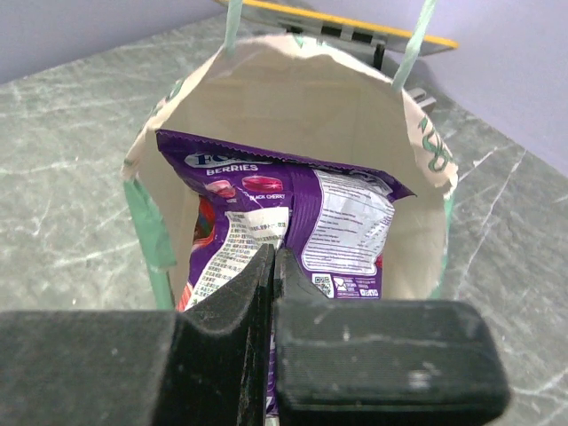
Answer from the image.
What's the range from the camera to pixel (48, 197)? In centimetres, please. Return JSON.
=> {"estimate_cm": 38.5}
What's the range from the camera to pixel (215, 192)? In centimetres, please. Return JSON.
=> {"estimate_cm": 15.6}
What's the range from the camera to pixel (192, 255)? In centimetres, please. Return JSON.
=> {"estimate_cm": 16.8}
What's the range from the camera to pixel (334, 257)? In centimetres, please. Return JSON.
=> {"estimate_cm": 16.4}
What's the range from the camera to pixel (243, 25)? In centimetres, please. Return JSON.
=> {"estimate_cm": 61.1}
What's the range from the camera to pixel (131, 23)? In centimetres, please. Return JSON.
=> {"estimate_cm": 57.2}
